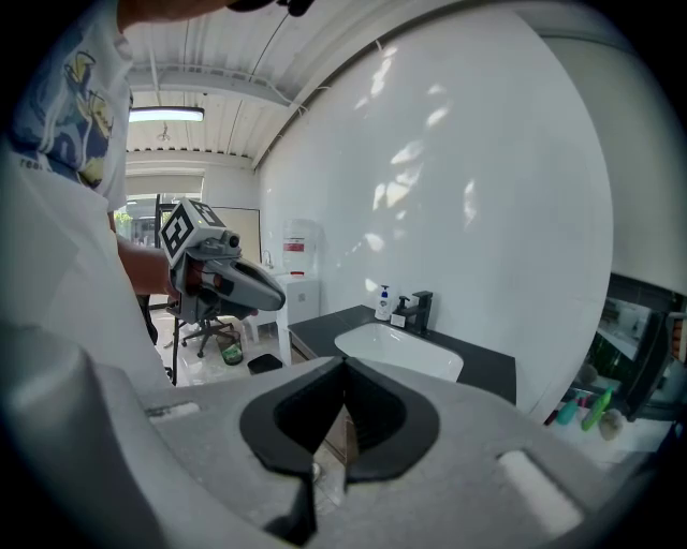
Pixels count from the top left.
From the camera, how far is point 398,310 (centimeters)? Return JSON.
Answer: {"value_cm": 69.0}
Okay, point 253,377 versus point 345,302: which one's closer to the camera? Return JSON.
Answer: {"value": "point 253,377"}
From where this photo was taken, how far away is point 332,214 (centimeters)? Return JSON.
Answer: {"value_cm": 111.6}
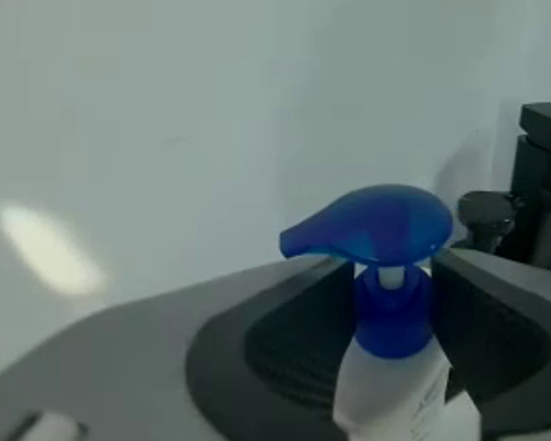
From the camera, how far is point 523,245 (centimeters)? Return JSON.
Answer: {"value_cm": 19.6}
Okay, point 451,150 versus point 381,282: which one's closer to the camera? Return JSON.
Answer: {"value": "point 381,282"}
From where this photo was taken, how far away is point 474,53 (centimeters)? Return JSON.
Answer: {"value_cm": 15.1}
